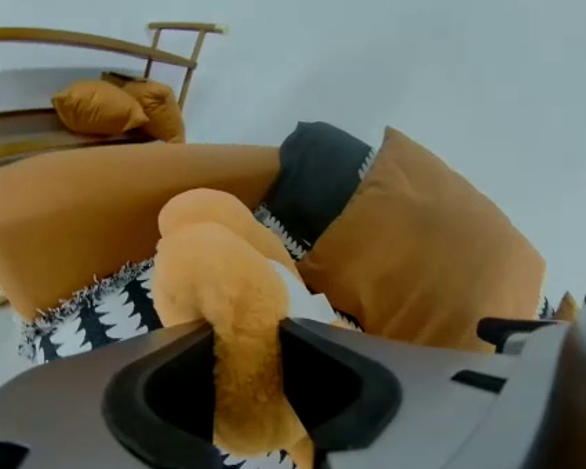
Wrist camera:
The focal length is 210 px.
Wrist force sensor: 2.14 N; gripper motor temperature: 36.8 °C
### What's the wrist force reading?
The wrist force sensor reads 2.14 N.

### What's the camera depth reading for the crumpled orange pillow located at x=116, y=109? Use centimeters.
27.0 cm

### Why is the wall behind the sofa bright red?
It isn't red; it's pale grey-blue

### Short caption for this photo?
Gripper holding a plush toy by a sofa

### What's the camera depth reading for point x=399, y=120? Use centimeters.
47.2 cm

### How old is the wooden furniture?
Can't tell from a photo

